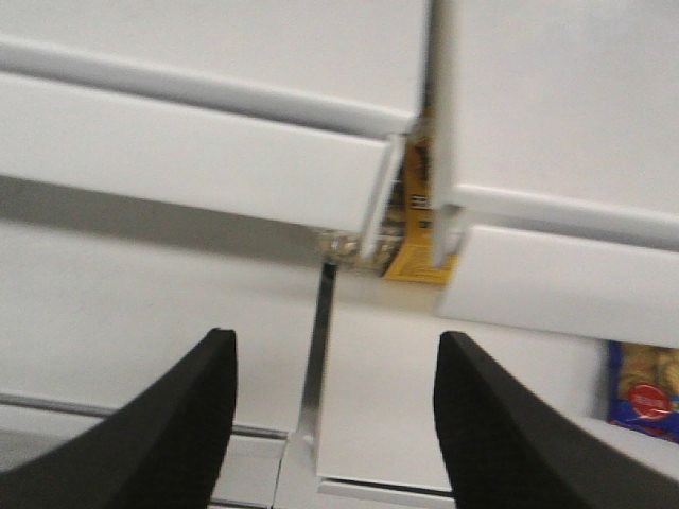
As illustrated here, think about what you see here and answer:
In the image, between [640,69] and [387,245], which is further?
[387,245]

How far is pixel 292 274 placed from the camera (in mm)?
457

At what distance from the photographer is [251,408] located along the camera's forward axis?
0.39 metres

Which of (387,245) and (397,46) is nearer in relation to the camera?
(397,46)

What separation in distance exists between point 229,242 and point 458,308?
1.154 ft

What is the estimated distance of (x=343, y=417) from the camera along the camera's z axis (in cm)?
39.2

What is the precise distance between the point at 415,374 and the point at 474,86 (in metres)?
0.31

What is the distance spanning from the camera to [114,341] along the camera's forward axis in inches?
15.73

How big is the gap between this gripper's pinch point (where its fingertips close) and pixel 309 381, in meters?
0.30

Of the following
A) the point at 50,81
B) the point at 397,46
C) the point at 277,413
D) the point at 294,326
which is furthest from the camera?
the point at 294,326

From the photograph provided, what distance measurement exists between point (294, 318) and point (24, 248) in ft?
0.75

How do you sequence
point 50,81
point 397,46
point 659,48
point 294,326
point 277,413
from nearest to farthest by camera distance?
point 50,81, point 397,46, point 659,48, point 277,413, point 294,326

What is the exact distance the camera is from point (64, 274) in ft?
1.40

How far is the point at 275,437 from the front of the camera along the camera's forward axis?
1.250 feet

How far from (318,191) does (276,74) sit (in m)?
0.03

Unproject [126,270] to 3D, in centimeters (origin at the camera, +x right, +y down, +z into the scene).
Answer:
(-17.5, 2.7, 43.5)

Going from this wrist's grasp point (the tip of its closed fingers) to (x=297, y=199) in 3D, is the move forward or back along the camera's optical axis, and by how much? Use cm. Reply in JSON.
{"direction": "forward", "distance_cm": 3.1}

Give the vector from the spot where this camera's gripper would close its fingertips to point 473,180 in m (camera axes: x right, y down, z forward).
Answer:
(0.033, -0.044, 0.008)

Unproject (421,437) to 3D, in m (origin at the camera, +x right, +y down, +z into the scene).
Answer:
(0.061, 0.148, 0.391)

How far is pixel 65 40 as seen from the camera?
5.36 inches

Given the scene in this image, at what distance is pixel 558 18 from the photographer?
180 millimetres

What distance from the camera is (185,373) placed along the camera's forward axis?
94 millimetres

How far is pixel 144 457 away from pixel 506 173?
101 mm

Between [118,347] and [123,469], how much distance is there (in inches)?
14.36

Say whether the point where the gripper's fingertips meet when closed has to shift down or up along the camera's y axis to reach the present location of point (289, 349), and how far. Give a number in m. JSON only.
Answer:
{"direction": "down", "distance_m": 0.059}

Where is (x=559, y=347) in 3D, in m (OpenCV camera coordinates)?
(0.188, 0.094, 0.452)

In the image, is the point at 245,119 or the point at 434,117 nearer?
the point at 245,119
